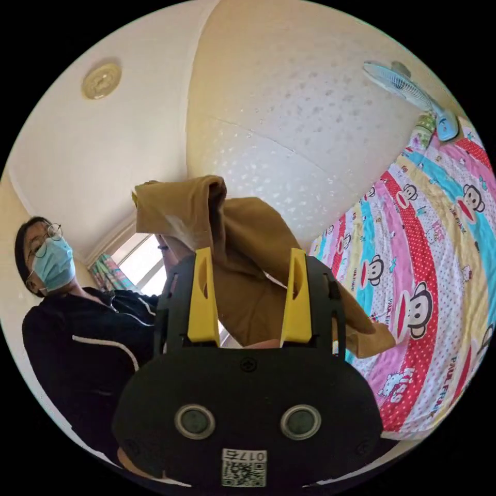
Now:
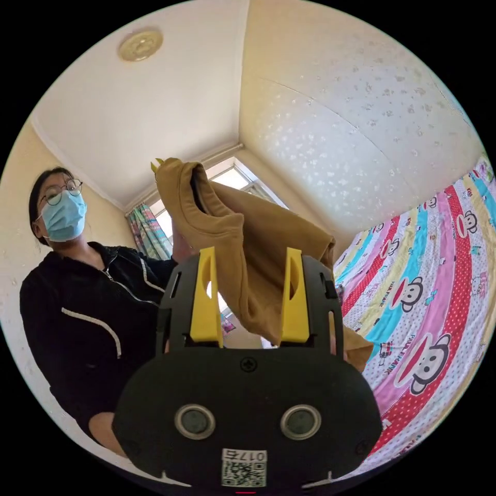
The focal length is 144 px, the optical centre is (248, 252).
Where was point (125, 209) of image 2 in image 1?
[86, 262]
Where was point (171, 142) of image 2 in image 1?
[125, 187]
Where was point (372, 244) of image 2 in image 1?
[328, 245]
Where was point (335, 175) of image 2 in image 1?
[280, 196]
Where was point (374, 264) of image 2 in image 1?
[335, 261]
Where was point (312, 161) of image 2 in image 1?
[258, 188]
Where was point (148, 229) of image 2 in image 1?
[114, 279]
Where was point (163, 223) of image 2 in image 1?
[128, 271]
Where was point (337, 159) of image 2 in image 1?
[280, 182]
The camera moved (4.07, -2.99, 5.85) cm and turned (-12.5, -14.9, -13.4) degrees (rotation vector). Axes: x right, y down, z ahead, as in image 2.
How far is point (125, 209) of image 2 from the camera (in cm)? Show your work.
In image 1: (86, 262)
Lens distortion: too large to triangulate
Depth: about 173.4 cm
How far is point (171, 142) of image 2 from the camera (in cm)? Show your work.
In image 1: (125, 187)
Lens distortion: too large to triangulate
Depth: about 142.7 cm
